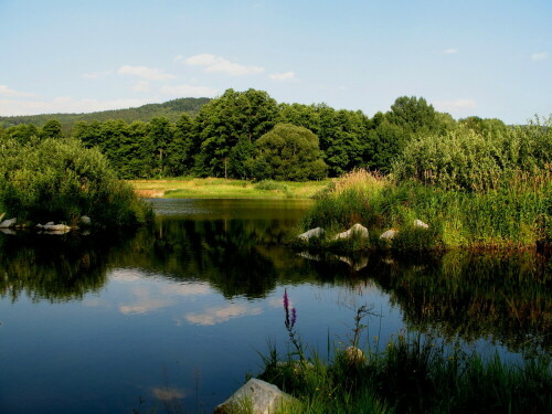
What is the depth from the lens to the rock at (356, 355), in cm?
570.7
